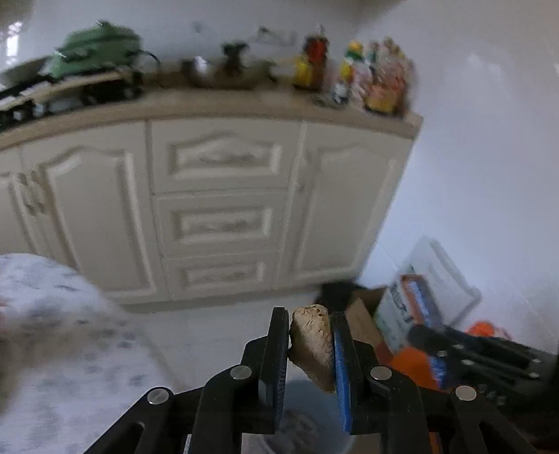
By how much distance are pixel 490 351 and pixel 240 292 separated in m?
1.013

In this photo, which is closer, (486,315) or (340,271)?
(486,315)

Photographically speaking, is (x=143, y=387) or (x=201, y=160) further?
(x=201, y=160)

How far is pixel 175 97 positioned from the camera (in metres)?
0.657

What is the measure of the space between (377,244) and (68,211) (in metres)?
1.124

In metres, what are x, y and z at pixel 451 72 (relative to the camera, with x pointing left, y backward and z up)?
(-0.511, -0.650, 0.496)

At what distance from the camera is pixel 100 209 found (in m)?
0.702

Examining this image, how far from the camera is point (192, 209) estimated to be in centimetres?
80.1

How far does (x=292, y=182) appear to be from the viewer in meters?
0.839

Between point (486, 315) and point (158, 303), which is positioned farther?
point (158, 303)

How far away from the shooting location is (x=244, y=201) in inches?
32.92

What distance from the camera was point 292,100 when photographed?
76.3 centimetres

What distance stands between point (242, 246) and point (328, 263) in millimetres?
376

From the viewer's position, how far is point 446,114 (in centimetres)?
70.2

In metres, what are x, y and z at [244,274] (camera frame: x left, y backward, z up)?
(0.129, -1.021, -0.175)

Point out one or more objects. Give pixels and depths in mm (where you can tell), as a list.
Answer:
- wall (509, 114): 499 mm
- green cooking pot (98, 45)
- black stove (60, 97)
- beige counter (235, 103): 653 mm

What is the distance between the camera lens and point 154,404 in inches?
2.40

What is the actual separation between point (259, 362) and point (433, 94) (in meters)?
0.955
